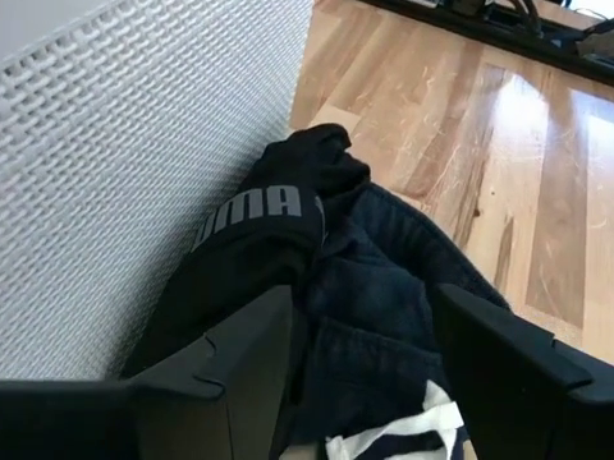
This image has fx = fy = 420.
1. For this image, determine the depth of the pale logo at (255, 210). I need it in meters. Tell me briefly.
The pale logo at (255, 210) sits 0.206 m from the camera.
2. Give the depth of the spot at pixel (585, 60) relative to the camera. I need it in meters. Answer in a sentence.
The camera's distance to the spot at pixel (585, 60) comes out to 0.508 m.
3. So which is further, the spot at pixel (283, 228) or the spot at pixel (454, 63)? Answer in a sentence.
Between the spot at pixel (283, 228) and the spot at pixel (454, 63), the greater distance from the camera belongs to the spot at pixel (454, 63).
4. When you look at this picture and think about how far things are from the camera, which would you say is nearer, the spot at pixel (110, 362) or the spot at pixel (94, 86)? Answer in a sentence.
Between the spot at pixel (110, 362) and the spot at pixel (94, 86), the one that comes first in depth is the spot at pixel (94, 86).
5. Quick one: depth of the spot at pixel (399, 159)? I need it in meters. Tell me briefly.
The depth of the spot at pixel (399, 159) is 0.386 m.
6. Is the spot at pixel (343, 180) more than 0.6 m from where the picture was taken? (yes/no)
no
